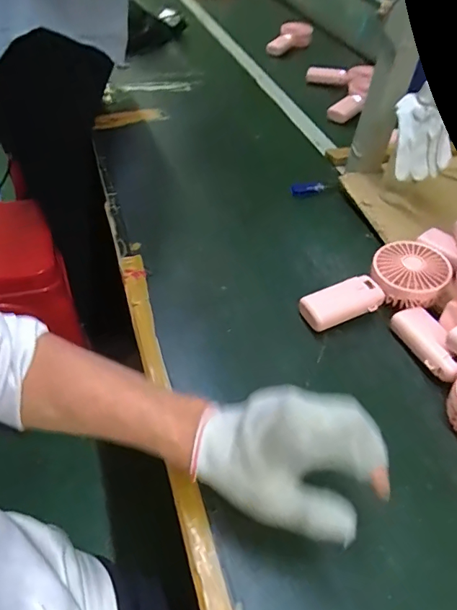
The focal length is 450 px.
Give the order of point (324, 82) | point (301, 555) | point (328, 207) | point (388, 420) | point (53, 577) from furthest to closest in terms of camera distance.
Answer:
point (324, 82) > point (328, 207) > point (388, 420) > point (53, 577) > point (301, 555)

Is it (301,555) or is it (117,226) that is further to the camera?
(117,226)

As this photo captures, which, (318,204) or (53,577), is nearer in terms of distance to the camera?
(53,577)

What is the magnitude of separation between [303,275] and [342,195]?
186mm

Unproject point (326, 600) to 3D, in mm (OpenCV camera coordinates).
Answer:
(72, 217, 329)

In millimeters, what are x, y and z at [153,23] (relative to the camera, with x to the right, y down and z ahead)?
(-168, -626, 999)

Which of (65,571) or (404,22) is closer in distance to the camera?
(65,571)

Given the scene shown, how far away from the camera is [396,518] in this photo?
37.0 centimetres

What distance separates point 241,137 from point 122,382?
583mm

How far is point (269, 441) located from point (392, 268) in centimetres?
30.5

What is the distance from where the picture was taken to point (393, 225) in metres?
0.633

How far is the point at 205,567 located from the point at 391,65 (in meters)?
0.627

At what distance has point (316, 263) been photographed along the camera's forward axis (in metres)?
0.588

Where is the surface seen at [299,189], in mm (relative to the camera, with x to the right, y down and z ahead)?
(109, -176, 688)

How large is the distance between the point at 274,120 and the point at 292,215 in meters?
0.262

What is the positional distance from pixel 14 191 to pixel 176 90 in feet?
1.789

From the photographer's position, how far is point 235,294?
541mm

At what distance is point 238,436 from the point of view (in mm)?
317

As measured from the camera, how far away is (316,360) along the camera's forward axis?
0.481 metres

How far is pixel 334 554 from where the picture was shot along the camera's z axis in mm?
349

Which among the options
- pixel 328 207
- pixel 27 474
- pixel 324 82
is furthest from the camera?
pixel 324 82

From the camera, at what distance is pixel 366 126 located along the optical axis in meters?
0.665

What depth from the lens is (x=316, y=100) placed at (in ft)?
3.515
